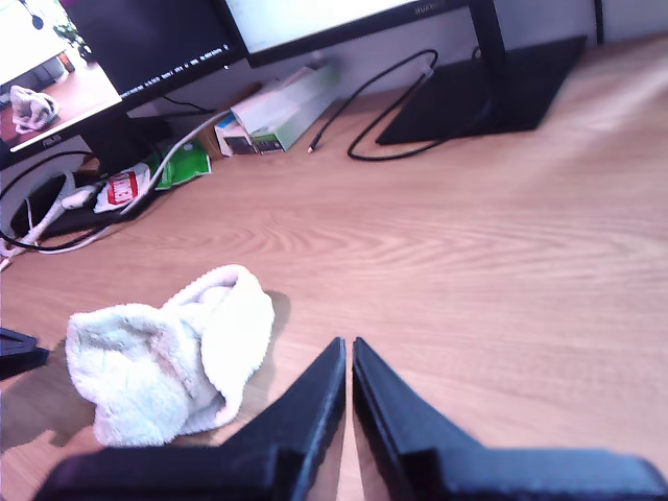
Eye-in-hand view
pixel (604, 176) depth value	33 centimeters
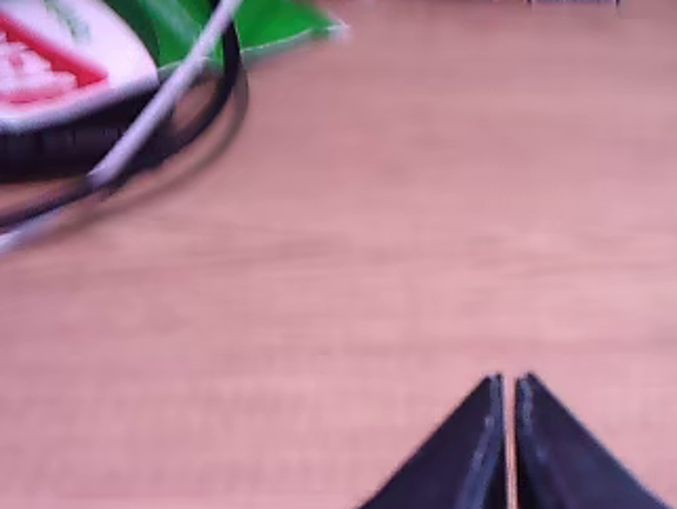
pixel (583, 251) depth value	31 centimeters
